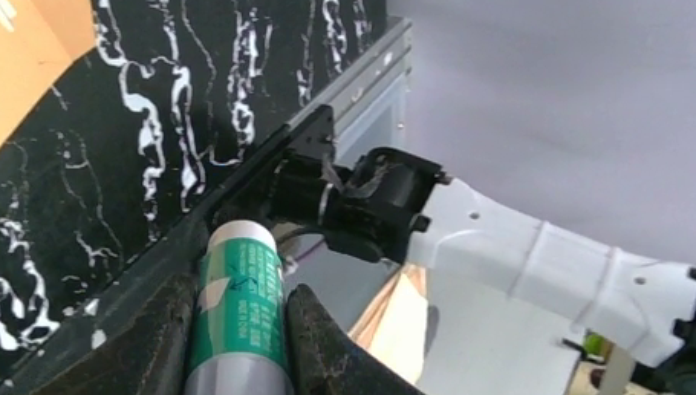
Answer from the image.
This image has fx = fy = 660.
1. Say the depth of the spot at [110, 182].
~41.9 cm
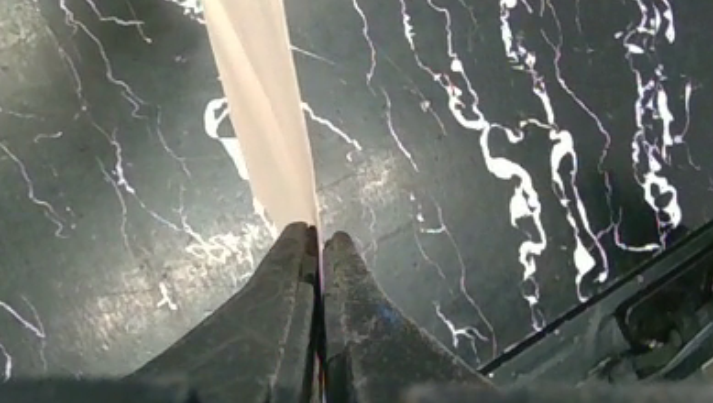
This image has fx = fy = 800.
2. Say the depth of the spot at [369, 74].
~45.2 cm
